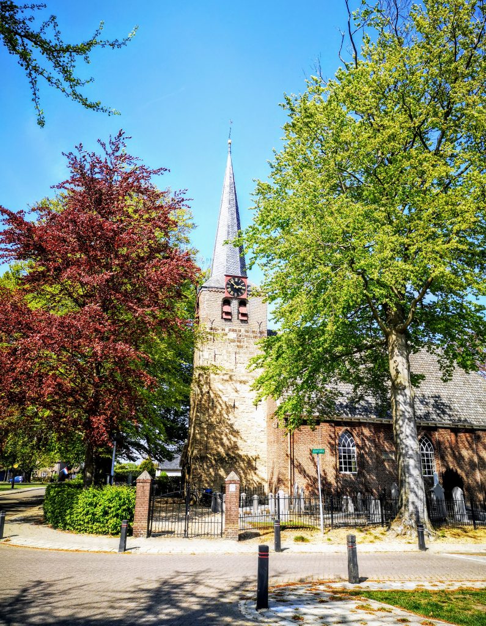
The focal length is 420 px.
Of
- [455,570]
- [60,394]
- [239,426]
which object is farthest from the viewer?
[239,426]

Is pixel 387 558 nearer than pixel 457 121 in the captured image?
Yes

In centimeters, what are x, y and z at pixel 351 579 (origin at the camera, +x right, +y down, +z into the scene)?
(204, 498, 788)

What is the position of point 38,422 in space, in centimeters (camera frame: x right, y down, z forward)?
(-705, 376, 1449)

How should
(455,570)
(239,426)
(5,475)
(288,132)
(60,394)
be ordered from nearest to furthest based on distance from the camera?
(455,570) < (60,394) < (288,132) < (239,426) < (5,475)

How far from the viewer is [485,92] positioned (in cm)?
1384

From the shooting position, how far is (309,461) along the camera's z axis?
72.3ft

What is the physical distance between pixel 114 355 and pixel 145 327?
2151 mm

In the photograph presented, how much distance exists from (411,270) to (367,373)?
8.13 m

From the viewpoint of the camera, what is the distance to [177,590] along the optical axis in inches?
287

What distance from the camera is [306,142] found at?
15812 mm

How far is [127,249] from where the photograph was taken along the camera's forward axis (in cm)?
1388

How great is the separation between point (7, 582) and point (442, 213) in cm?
1381

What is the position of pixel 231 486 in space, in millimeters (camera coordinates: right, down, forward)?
(-372, 5569, 13477)

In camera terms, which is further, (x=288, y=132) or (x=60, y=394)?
(x=288, y=132)

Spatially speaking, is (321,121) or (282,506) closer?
(321,121)

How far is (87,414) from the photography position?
43.3ft

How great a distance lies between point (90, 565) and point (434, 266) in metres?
11.7

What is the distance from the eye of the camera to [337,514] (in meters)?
18.0

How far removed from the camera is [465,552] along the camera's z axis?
11852 millimetres

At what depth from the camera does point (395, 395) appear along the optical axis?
14.7 m

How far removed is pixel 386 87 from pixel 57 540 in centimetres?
1786

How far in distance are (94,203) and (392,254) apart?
9736mm
